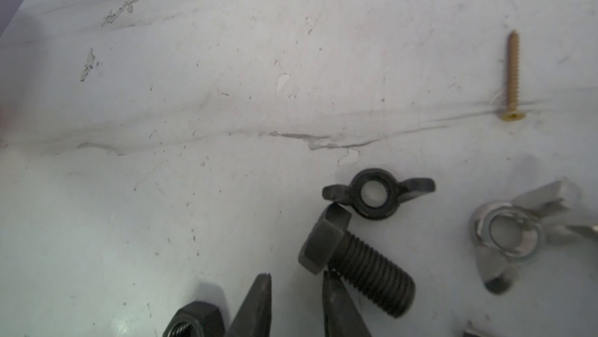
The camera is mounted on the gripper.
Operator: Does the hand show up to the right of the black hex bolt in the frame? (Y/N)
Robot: N
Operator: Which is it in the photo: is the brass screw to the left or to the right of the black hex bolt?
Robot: Right
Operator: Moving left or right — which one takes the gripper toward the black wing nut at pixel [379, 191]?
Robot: Right
